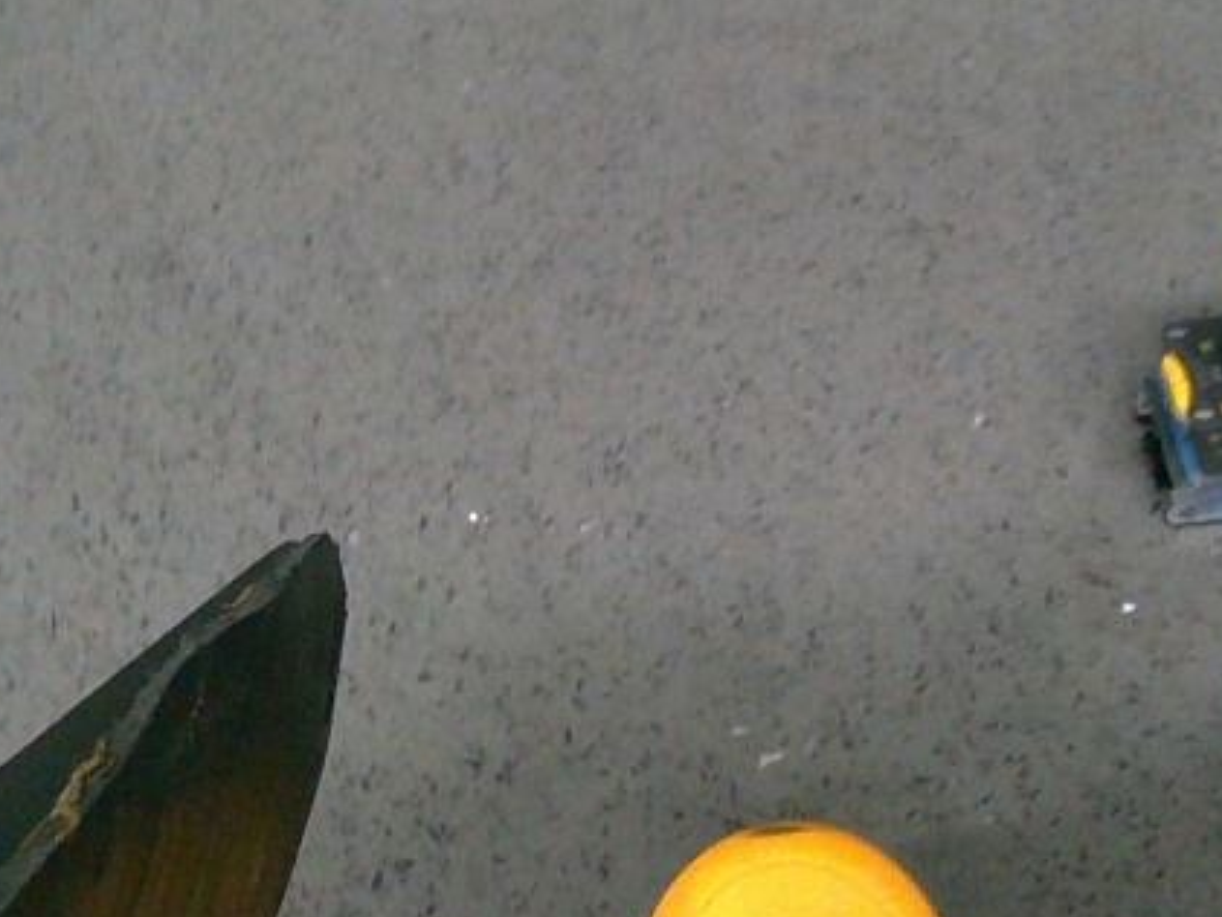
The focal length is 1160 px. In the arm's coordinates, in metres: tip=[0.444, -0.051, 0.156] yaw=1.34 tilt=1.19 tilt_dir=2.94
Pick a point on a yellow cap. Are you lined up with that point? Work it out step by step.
Yellow cap: pixel (790, 909)
Going straight down, the gripper lands at: (773, 893)
Gap right in the image ~ 0.001 m
Gap up in the image ~ -0.016 m
Image right, in the arm's axes = (cos(yaw), sin(yaw)) = (cos(1.34), sin(1.34)) = (0.229, 0.973)
Image up, in the arm's axes = (-sin(yaw), cos(yaw)) = (-0.973, 0.229)
Move = gap right * image right + gap up * image up = 0.001 * (0.229, 0.973) + (-0.016) * (-0.973, 0.229) = (0.016, -0.003) m
New position = tip + move = (0.444, -0.051) + (0.016, -0.003) = (0.460, -0.054) m
Distance to move = sqrt(0.016**2 + (-0.003)**2) = 0.016 m
Lined up (within 0.02 m)? 0.016 < 0.02, so yes
